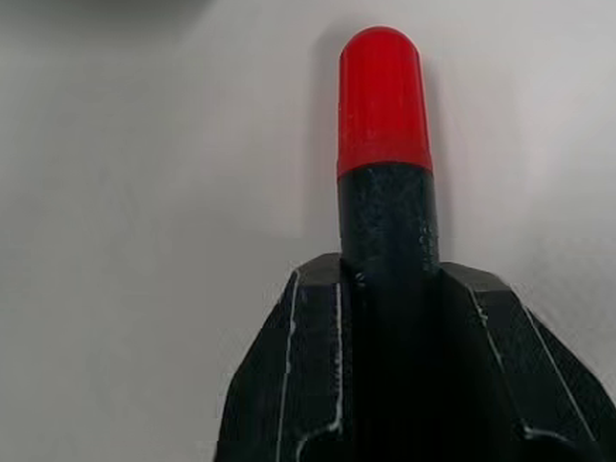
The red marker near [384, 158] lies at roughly 9.8 cm from the camera.
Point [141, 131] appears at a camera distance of 12.1 cm.
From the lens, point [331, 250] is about 11.6 cm away.
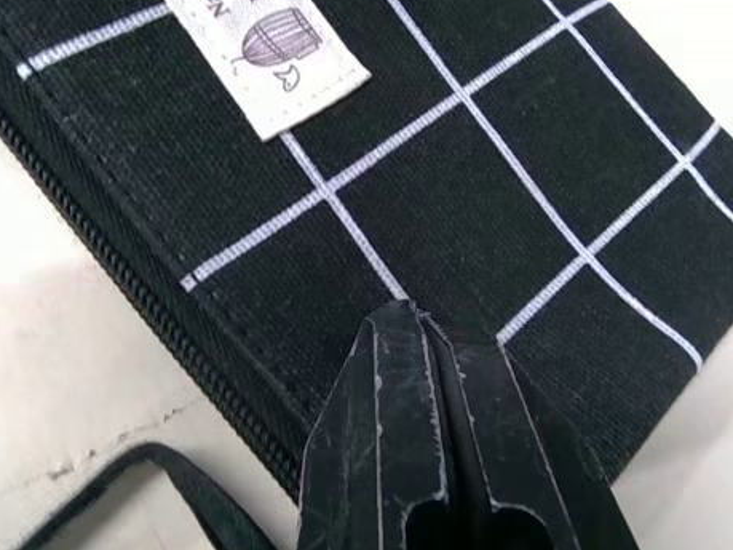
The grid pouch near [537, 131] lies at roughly 12.8 cm from the camera.
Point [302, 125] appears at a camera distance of 10.7 cm.
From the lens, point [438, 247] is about 11.1 cm away.
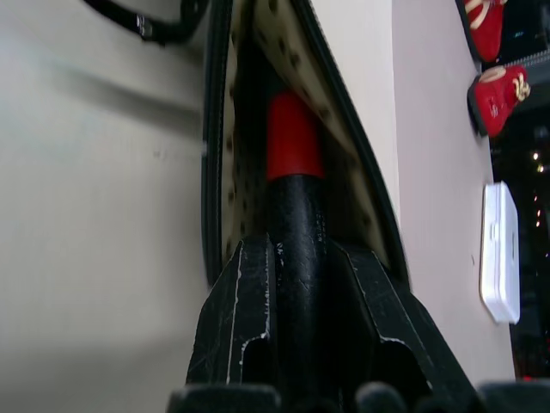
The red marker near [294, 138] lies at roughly 9.5 cm from the camera.
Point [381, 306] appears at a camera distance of 6.2 cm.
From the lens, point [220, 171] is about 9.5 cm away.
